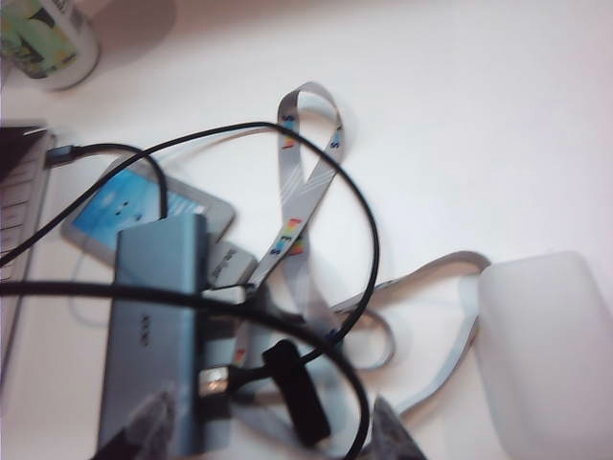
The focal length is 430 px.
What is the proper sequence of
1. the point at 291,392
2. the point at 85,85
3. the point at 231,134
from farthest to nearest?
1. the point at 85,85
2. the point at 231,134
3. the point at 291,392

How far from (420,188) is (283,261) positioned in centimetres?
9.0

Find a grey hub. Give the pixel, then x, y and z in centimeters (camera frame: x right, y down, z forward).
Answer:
(152, 326), at (-8.1, 5.0, 22.3)

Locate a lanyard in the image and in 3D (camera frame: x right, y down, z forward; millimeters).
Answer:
(305, 196), at (-4, -19, 263)

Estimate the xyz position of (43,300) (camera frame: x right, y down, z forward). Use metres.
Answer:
(-0.166, 0.044, 0.271)

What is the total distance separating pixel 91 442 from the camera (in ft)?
0.736

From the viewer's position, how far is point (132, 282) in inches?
9.38

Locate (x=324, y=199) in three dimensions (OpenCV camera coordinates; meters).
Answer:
(0.007, -0.017, 0.261)

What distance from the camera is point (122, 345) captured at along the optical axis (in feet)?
0.732

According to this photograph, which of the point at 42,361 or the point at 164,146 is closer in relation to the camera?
the point at 42,361

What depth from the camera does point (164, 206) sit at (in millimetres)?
265

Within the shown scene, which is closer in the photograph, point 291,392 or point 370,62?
point 291,392

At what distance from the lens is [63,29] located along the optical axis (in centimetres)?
32.7

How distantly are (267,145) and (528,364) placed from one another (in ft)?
0.646

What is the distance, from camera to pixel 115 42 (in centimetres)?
37.9

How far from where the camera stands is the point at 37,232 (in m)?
0.292

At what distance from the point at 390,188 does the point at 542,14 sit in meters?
0.164

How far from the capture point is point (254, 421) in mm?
204

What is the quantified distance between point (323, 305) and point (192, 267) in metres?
0.073

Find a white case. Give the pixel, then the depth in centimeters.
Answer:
(545, 356), 17.5 centimeters
